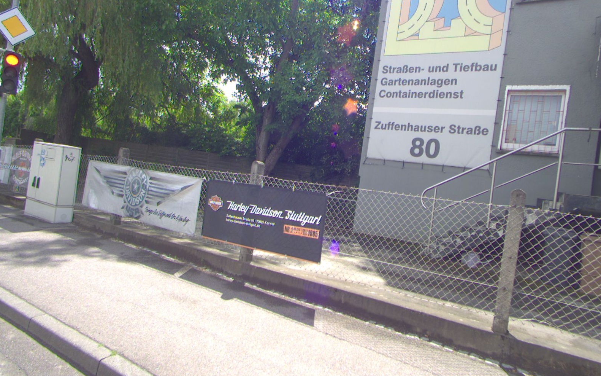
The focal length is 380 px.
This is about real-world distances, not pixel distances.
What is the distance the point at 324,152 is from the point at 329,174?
38.7 inches

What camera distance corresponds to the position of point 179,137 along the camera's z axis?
2155 cm

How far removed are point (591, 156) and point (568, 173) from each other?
1.64 ft

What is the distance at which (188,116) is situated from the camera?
80.4 feet

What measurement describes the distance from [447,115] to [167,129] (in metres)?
17.3

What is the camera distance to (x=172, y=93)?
23.4 m

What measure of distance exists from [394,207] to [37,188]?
24.6ft

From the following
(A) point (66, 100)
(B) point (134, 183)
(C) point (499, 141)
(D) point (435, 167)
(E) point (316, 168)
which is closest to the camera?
(B) point (134, 183)

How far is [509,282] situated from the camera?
19.5 ft

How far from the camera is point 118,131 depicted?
20868 millimetres

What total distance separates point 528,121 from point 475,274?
377cm

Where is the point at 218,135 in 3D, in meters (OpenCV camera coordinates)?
(-3.92, -2.45, 18.37)

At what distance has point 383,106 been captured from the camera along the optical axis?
959cm

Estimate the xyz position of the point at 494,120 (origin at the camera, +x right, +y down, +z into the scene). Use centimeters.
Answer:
(434, -146, 809)

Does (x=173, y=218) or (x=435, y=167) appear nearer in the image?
(x=173, y=218)

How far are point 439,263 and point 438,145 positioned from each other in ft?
10.4

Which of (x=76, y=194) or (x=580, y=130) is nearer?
(x=580, y=130)

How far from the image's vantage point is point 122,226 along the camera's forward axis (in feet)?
21.9

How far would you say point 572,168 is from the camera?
23.7ft

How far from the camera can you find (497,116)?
808 cm

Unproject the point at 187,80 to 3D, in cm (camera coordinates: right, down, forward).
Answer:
(-653, -598, 2228)

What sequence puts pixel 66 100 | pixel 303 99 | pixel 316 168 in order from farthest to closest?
pixel 66 100, pixel 316 168, pixel 303 99

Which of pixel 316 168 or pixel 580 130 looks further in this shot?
pixel 316 168
